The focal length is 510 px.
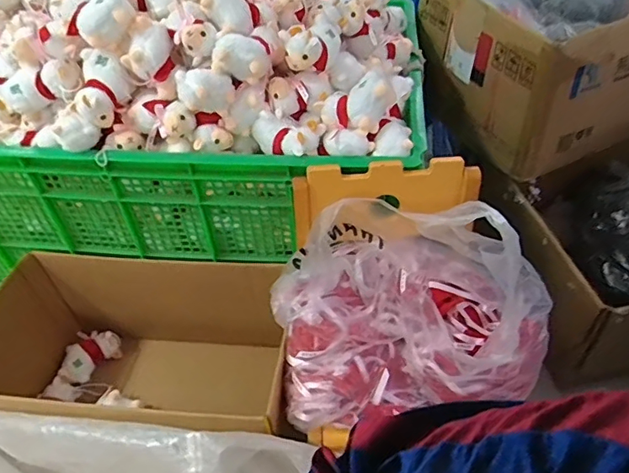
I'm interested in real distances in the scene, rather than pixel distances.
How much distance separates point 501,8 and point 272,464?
3.048ft

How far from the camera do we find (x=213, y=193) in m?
0.858

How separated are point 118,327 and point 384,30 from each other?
85.7cm

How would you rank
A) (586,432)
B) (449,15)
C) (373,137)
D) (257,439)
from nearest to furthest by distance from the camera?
1. (586,432)
2. (257,439)
3. (373,137)
4. (449,15)

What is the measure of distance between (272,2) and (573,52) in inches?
23.50

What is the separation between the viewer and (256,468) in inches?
29.37

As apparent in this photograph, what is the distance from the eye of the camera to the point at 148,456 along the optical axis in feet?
2.337

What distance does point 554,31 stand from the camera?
1038 mm

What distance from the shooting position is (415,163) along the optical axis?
0.776 m

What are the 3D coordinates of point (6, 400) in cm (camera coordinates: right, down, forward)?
(-45.3, 24.1, 78.2)

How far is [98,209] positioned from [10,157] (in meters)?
0.154

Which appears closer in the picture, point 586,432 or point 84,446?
point 586,432

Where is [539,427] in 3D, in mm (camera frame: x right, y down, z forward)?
(113, 96, 254)

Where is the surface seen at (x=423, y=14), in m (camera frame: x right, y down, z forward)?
(0.251, -0.511, 1.146)

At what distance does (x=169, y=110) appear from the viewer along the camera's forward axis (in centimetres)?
79.2

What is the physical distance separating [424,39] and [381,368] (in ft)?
2.519

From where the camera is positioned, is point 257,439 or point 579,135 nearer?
point 257,439

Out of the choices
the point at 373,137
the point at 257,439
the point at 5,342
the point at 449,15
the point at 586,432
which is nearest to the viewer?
the point at 586,432

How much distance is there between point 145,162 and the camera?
0.799m

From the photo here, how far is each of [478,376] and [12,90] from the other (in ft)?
2.705

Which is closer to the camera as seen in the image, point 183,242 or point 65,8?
point 65,8

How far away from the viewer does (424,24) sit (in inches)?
44.68

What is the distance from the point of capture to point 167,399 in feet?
3.516
